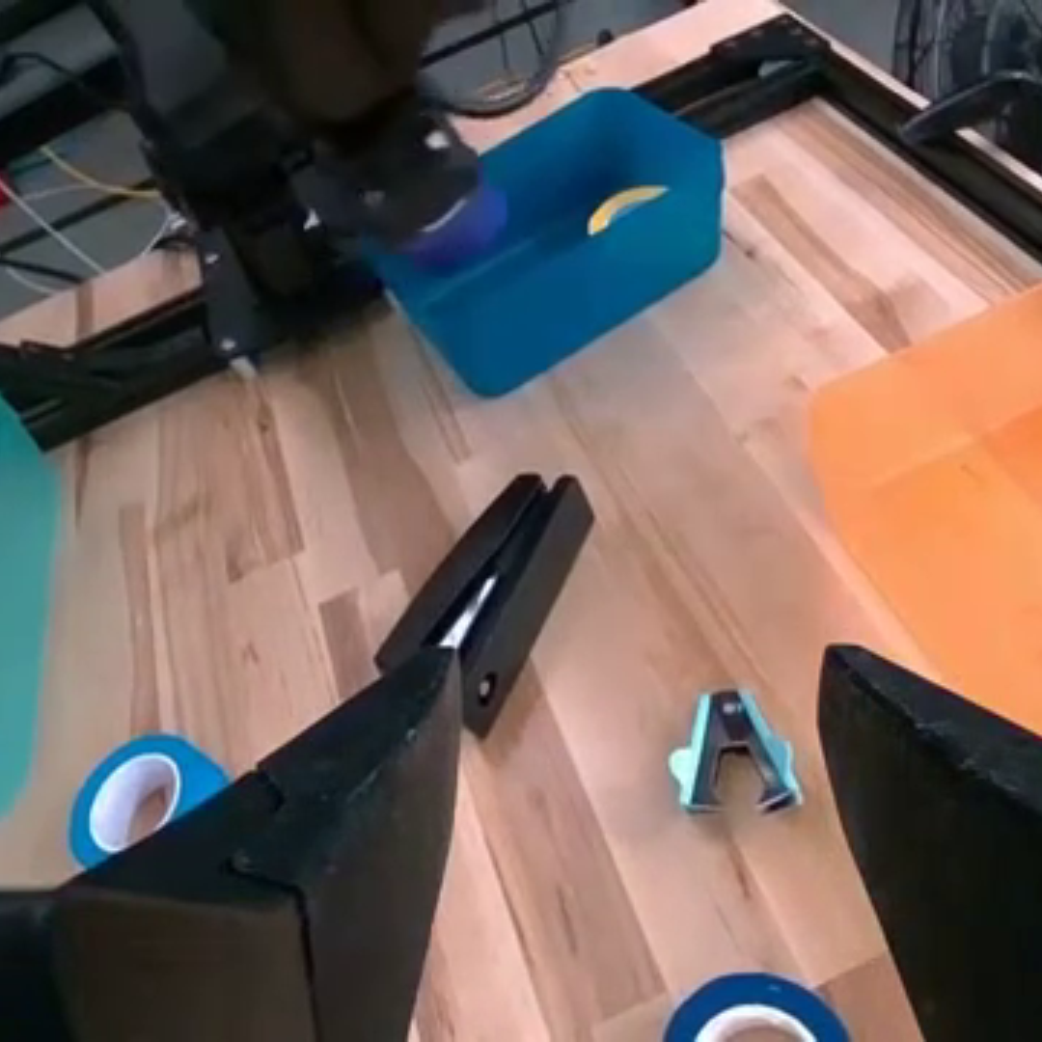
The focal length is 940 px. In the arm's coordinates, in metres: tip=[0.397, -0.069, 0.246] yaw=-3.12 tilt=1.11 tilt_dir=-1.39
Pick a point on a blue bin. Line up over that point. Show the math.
Blue bin: at (519, 308)
Where the gripper would land: below the picture
Offset right in the picture ≈ -0.093 m
Offset up in the picture ≈ 0.352 m
Picture right, in the arm's axes = (cos(yaw), sin(yaw)) = (cos(-3.12), sin(-3.12)) = (-1.000, -0.022)
Picture up, in the arm's axes = (-sin(yaw), cos(yaw)) = (0.022, -1.000)
Move = offset right · picture right + offset up · picture up = -0.093 · (-1.000, -0.022) + 0.352 · (0.022, -1.000) = (0.101, -0.350) m
New position = tip + move = (0.397, -0.069) + (0.101, -0.350) = (0.498, -0.419) m
Distance to move = √(0.101² + (-0.350)²) = 0.364 m
Lined up to begin with (within 0.02 m)? 0.364 ≥ 0.02, so no
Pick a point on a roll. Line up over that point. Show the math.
Roll: at (157, 765)
Where the gripper would land: below the picture
Offset right in the picture ≈ -0.260 m
Offset up in the picture ≈ 0.129 m
Picture right, in the arm's axes = (cos(yaw), sin(yaw)) = (cos(-3.12), sin(-3.12)) = (-1.000, -0.022)
Picture up, in the arm's axes = (-sin(yaw), cos(yaw)) = (0.022, -1.000)
Move = offset right · picture right + offset up · picture up = -0.260 · (-1.000, -0.022) + 0.129 · (0.022, -1.000) = (0.263, -0.123) m
New position = tip + move = (0.397, -0.069) + (0.263, -0.123) = (0.660, -0.192) m
Distance to move = √(0.263² + (-0.123)²) = 0.290 m
Lined up to begin with (within 0.02 m)? 0.290 ≥ 0.02, so no
